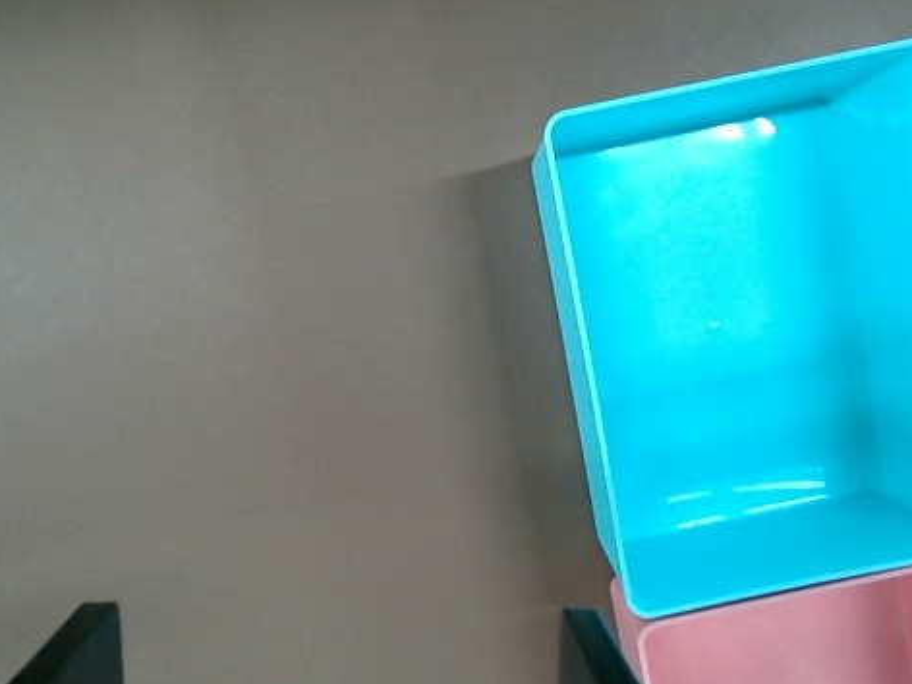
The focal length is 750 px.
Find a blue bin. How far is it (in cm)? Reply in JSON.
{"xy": [754, 228], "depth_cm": 54.9}
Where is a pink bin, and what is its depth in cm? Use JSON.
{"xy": [887, 663], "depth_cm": 58.0}
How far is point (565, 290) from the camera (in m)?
0.50
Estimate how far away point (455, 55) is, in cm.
53.6
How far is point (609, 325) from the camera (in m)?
0.56
